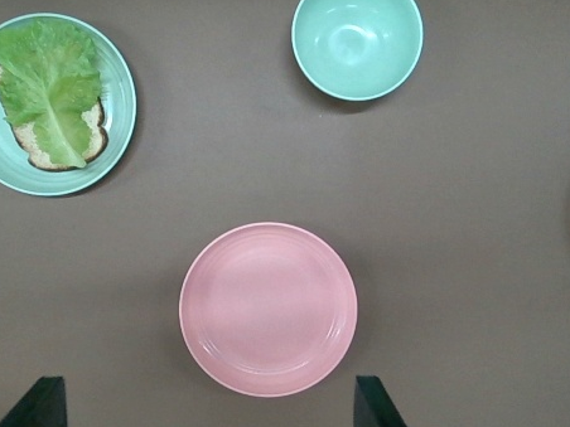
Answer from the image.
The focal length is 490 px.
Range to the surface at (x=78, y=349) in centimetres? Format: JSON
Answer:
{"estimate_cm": 55.8}
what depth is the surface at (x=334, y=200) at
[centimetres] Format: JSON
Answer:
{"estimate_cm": 56.8}
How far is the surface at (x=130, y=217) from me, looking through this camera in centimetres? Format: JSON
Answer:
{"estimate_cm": 55.1}
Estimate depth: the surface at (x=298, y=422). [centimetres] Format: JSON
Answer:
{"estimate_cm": 58.4}
